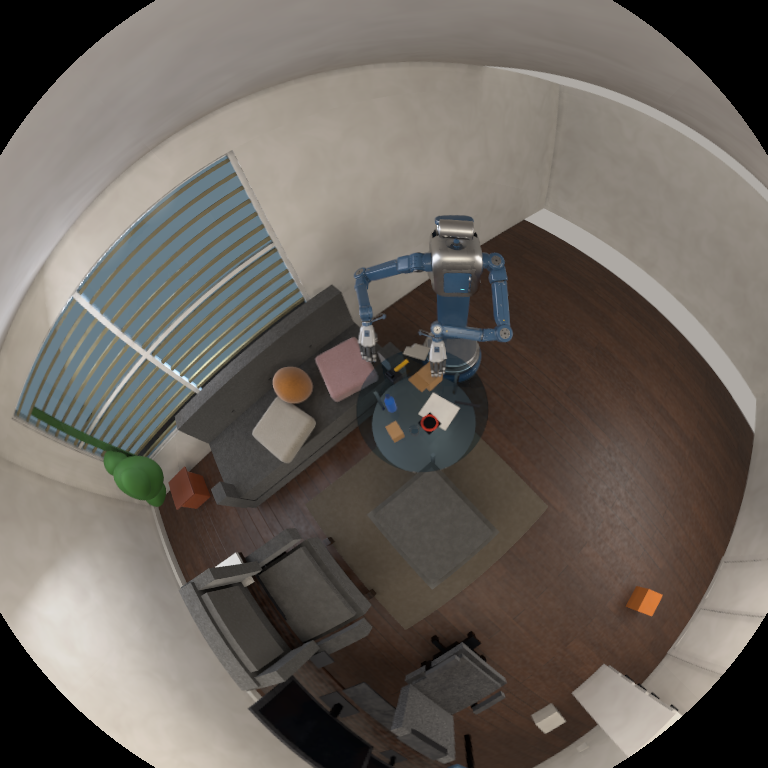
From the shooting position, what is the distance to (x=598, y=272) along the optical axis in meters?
3.033

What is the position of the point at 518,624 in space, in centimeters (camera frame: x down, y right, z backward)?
(214.6, 120.0, -149.9)

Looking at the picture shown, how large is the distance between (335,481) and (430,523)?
1065 millimetres

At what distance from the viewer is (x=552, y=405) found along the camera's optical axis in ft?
7.762

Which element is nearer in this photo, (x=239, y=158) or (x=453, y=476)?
(x=239, y=158)

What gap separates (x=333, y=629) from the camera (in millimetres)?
1373

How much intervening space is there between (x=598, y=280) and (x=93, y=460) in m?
6.875

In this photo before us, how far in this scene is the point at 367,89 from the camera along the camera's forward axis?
1.163 m

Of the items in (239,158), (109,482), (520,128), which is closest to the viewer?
(239,158)

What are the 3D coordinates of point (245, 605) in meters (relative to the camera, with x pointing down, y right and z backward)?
(1.458, -0.912, -1.179)

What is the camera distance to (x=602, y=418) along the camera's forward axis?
2.177 meters

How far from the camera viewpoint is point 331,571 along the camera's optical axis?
1613 mm

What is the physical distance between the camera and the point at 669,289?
260.5 cm

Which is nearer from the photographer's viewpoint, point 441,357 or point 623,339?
point 441,357

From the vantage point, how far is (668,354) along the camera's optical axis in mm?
2240

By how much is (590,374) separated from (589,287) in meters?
1.539

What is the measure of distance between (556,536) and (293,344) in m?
3.004

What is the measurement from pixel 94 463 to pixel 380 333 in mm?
3688

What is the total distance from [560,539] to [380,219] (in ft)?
11.311

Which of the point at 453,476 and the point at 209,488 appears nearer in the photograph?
the point at 453,476

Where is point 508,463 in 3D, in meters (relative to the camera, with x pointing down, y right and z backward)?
(0.730, 1.143, -2.220)

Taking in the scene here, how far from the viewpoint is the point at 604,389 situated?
7.546 ft

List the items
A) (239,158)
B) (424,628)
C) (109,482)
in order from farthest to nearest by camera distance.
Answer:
1. (109,482)
2. (424,628)
3. (239,158)
